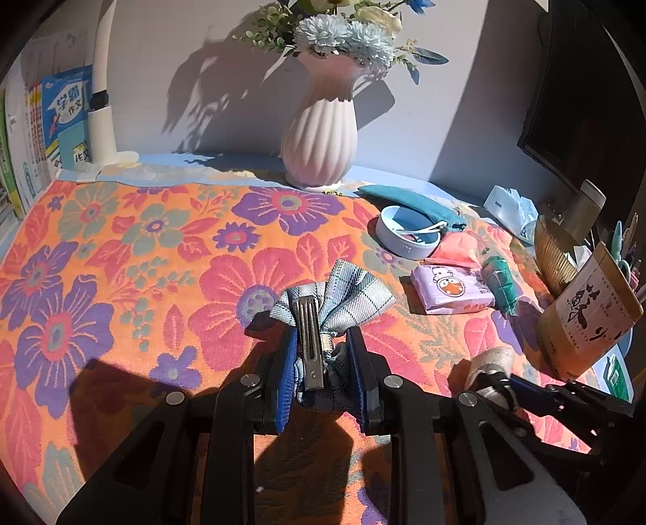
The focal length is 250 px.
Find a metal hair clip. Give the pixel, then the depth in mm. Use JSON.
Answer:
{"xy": [309, 343], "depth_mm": 112}

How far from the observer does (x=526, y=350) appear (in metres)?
0.17

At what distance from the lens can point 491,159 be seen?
1.312 ft

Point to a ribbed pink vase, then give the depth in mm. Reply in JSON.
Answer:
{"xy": [319, 137], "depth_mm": 241}

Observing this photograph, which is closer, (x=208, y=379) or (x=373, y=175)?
(x=208, y=379)

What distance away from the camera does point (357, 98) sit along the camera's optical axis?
0.33 meters

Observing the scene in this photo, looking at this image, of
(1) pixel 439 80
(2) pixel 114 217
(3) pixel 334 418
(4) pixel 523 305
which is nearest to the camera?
(3) pixel 334 418

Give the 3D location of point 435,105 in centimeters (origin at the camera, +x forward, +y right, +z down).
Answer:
(33.0, 20.0, -28.8)

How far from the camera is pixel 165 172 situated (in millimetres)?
274

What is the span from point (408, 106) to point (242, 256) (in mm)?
370

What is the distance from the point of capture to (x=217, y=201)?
23.9 cm

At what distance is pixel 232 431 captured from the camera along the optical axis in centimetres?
5.4

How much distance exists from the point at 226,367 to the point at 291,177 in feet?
0.77

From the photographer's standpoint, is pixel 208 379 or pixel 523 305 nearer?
pixel 208 379

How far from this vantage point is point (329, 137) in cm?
24.2

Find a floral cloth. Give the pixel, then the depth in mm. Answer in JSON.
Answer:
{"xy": [121, 263], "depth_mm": 155}

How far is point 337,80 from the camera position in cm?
21.0

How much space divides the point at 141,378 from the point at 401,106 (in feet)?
1.55

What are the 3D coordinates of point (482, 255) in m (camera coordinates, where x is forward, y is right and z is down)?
(0.206, 0.159, -0.014)

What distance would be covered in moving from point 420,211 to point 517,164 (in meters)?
0.42
